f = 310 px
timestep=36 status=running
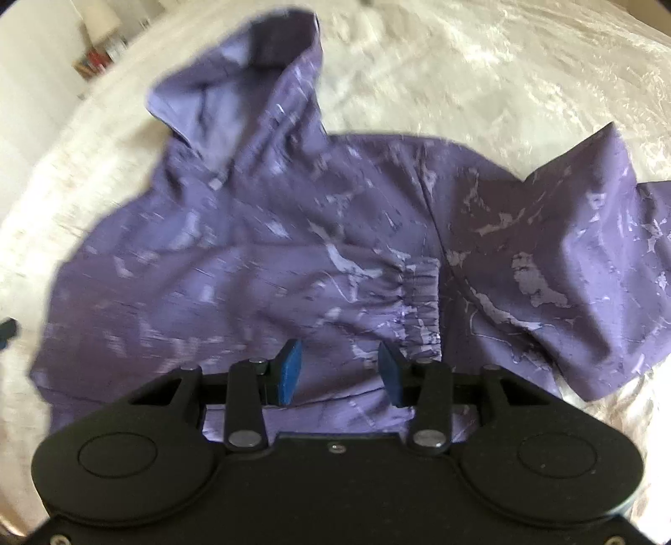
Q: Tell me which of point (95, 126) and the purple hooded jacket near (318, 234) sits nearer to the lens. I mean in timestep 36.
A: The purple hooded jacket near (318, 234)
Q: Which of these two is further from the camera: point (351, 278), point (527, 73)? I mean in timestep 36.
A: Point (527, 73)
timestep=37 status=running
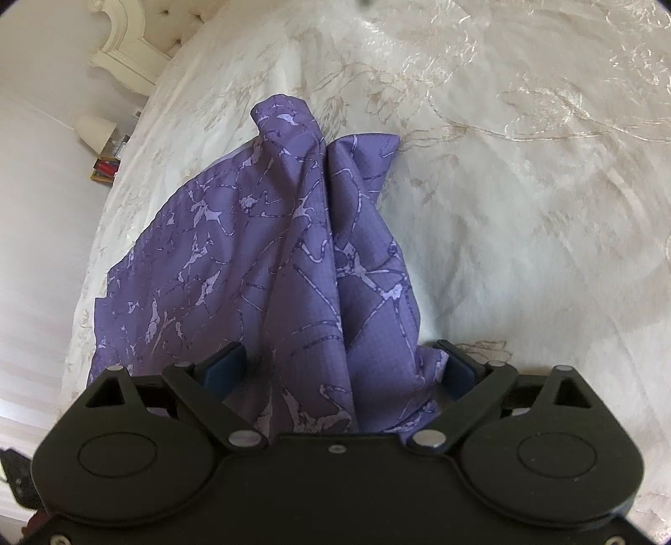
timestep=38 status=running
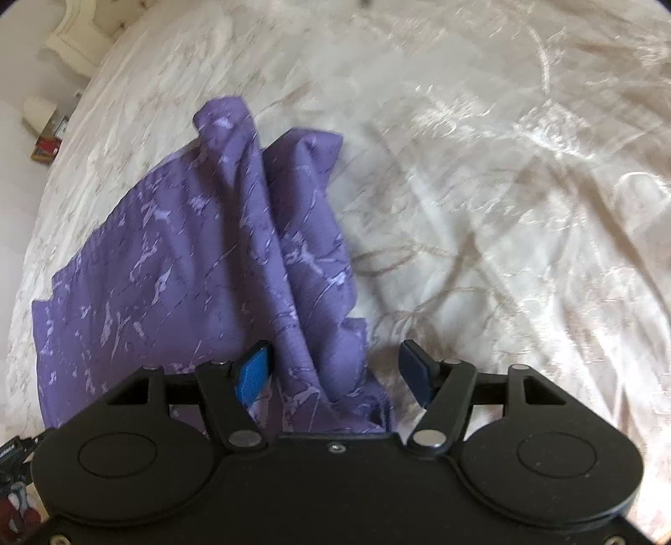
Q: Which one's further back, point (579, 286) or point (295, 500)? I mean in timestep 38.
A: Point (579, 286)
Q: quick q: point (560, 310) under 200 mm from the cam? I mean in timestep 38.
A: Yes
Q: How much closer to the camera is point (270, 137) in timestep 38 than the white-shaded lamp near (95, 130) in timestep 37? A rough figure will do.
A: 860 mm
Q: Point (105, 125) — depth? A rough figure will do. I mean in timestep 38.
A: Approximately 497 mm
